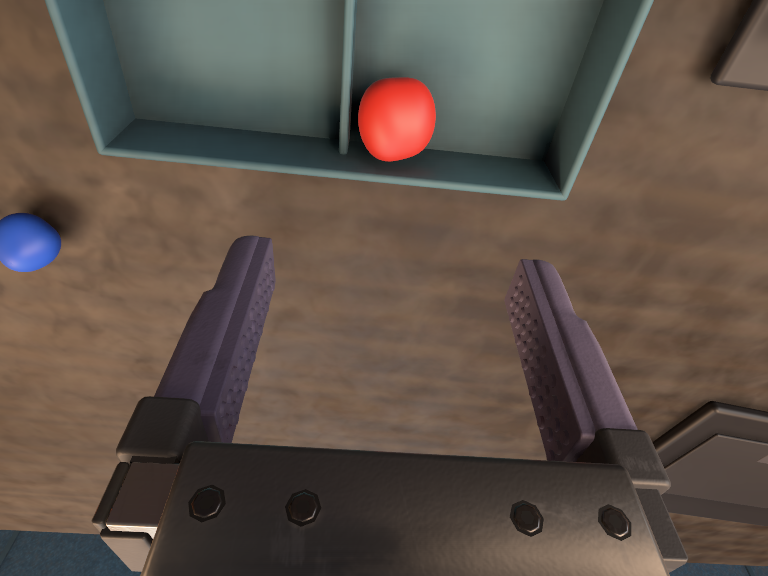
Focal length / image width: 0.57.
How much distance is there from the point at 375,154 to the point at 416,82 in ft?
0.136

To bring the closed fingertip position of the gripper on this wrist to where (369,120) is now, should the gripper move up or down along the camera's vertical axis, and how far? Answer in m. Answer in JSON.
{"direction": "up", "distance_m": 0.081}

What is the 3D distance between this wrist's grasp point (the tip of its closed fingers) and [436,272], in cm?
23.2

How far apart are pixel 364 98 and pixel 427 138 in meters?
0.039

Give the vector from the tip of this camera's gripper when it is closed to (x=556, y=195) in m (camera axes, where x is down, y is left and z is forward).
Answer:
(-0.047, -0.094, 0.123)

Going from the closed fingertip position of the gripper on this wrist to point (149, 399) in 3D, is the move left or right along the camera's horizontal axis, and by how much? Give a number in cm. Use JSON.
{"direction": "left", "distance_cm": 4.5}

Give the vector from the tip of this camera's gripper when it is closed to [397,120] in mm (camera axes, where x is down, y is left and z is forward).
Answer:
(-79, -4, 96)

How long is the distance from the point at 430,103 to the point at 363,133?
0.038 metres

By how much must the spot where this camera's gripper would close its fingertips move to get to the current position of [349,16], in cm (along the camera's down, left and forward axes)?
(-12.3, 1.9, 8.1)

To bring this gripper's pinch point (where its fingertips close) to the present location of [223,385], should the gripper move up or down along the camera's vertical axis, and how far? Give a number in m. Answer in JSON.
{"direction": "down", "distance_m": 0.024}

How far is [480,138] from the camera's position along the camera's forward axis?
0.273 meters

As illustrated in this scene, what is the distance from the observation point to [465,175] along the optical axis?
0.257m

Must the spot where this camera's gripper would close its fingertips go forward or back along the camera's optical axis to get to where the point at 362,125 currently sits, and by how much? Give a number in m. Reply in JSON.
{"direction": "forward", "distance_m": 0.105}

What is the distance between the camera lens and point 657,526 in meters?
0.075

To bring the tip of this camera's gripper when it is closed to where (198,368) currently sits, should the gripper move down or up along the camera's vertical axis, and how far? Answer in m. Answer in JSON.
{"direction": "down", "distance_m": 0.021}

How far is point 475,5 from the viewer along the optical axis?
22.6 cm

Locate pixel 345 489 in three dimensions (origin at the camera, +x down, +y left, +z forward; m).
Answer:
(0.029, 0.005, 0.064)

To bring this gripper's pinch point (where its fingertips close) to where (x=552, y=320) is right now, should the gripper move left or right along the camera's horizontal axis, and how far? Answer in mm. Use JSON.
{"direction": "right", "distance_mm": 38}

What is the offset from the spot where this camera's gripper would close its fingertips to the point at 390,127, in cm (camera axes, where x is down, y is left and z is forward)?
(-7.6, 0.0, 9.8)

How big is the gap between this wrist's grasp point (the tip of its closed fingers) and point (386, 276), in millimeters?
232
